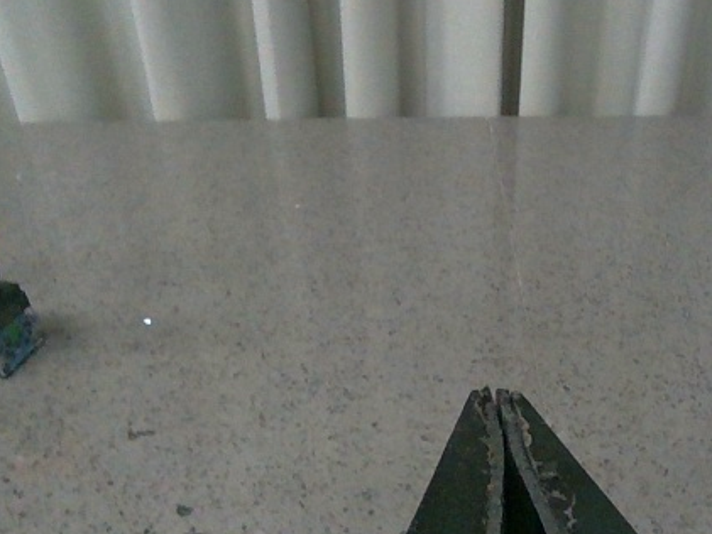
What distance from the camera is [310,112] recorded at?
0.721m

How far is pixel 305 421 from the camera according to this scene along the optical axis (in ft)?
1.055

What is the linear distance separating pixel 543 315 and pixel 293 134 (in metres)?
0.358

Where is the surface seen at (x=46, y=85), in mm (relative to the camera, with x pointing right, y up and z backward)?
(-319, 189, -722)

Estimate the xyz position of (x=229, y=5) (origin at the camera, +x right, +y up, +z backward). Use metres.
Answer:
(-0.129, 0.268, -0.699)

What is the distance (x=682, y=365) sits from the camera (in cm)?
33.7

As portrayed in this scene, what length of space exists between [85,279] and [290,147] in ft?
0.803

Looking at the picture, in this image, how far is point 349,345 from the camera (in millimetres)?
371

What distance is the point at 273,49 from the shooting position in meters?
0.673

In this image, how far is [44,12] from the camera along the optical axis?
0.692m

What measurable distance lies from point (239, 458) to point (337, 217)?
234 millimetres

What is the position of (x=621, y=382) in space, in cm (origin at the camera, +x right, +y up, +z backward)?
(13.4, -5.9, -32.9)

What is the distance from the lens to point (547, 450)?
0.266 ft

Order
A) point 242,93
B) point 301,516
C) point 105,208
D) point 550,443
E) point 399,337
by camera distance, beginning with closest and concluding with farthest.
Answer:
point 550,443 → point 301,516 → point 399,337 → point 105,208 → point 242,93

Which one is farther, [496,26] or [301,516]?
[496,26]

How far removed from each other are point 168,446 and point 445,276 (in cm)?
19.5

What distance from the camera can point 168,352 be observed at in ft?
1.229

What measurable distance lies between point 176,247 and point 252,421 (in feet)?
0.620

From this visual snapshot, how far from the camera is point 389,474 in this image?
29.1 cm

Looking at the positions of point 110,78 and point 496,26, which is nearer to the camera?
point 496,26

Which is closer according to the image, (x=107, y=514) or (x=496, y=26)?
(x=107, y=514)

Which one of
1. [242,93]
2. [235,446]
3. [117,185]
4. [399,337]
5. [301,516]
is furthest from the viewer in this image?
[242,93]

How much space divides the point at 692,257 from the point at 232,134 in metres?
0.433
